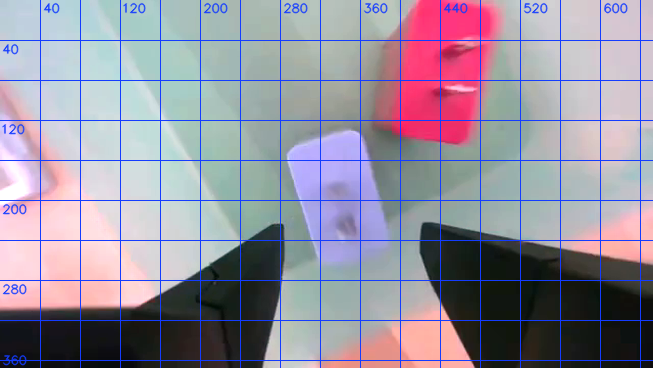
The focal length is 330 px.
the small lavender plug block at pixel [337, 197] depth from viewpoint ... 0.120 meters
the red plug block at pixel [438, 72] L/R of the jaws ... right
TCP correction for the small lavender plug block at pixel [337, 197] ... 0.007 meters to the left and 0.009 meters up
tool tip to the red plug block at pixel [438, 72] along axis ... 0.022 meters
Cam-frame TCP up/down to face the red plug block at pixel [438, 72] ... up
